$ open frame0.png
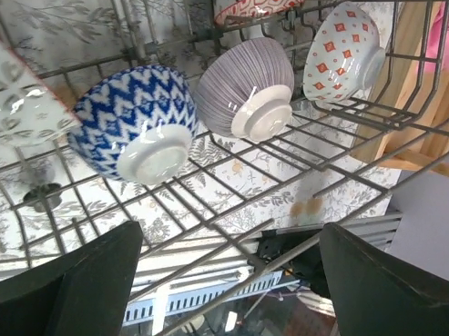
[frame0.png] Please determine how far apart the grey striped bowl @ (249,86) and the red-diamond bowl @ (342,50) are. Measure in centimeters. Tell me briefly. Roughly 12.7 cm.
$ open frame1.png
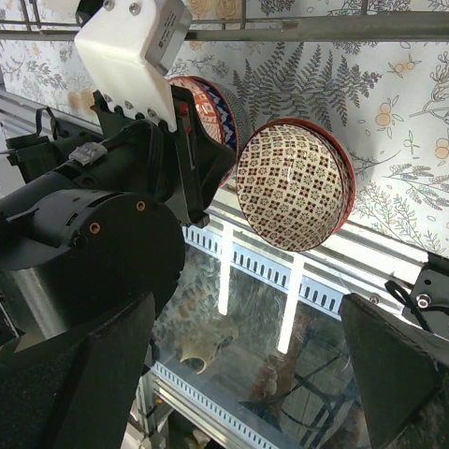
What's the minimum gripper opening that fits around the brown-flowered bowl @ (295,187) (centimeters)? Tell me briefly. Just about 11.4 cm.
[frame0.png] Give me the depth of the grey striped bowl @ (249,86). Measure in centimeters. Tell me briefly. The camera is 31.8 cm from the grey striped bowl @ (249,86).
